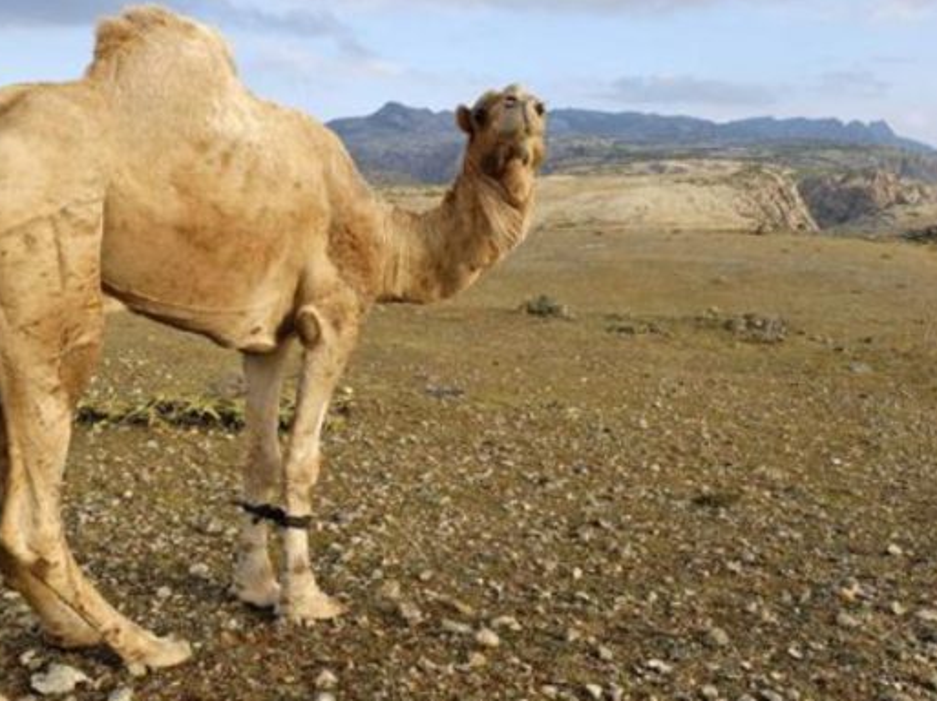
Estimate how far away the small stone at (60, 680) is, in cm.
652.3
